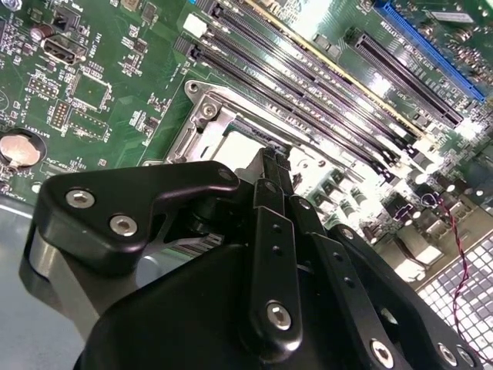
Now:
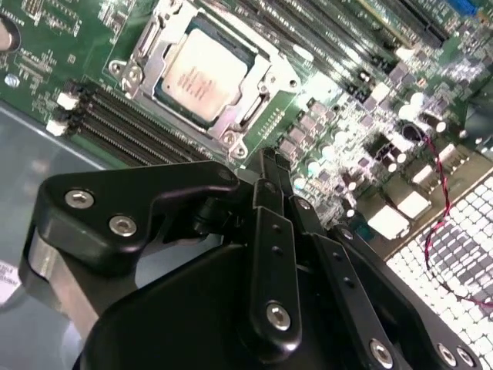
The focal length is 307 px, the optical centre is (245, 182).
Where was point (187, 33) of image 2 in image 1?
[225, 135]
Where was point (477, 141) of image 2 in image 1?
[478, 193]
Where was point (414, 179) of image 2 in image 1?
[427, 231]
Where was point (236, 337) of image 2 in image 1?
on the gripper
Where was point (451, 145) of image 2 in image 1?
[459, 202]
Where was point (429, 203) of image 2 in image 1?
[441, 252]
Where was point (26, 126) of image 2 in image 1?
hidden
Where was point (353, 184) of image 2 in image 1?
[375, 239]
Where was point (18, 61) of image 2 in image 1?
[45, 169]
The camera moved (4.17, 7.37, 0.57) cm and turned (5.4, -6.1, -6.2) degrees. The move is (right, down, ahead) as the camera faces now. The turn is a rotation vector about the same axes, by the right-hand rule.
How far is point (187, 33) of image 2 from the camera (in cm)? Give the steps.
In image 1: (225, 135)
Lens distortion: small
Corrected for the turn = (225, 135) rotated by (-5.4, 6.1, 6.2) degrees = (261, 164)
Disparity in y = 164 − 33 = 131 px
Pixels from centre = 164 − 182 = -18 px
Depth = (focal length × move down − pixels from centre × move ahead) ÷ disparity = (307 × 7.37 − (-18) × 0.57) ÷ 131 = (2262.59 − (-10.26)) ÷ 131 = 2272.85 ÷ 131 = 17.3 cm
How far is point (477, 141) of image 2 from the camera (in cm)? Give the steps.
In image 1: (478, 193)
Lens distortion: small
Corrected for the turn = (478, 193) rotated by (-5.4, 6.1, 6.2) degrees = (533, 254)
Disparity in y = 254 − 141 = 113 px
Pixels from centre = 254 − 182 = 72 px
Depth = (focal length × move down − pixels from centre × move ahead) ÷ disparity = (307 × 7.37 − 72 × 0.57) ÷ 113 = (2262.59 − 41.04) ÷ 113 = 2221.55 ÷ 113 = 19.7 cm
